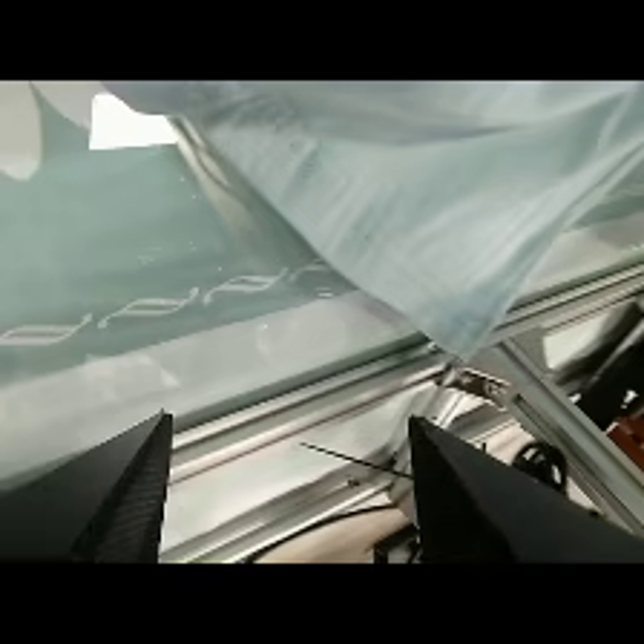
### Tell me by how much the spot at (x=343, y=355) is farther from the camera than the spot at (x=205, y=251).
4.2 inches farther.

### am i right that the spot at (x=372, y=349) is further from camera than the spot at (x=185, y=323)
Yes

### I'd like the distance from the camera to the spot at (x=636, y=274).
18.4 inches, roughly.

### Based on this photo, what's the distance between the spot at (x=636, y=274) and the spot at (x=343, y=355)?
That's roughly 10.1 inches.

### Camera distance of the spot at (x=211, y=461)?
Roughly 12.7 inches from the viewpoint.

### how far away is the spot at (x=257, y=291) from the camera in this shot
Looks like 9.7 inches.

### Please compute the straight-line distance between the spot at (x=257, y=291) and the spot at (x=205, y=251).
It comes to 1.4 inches.

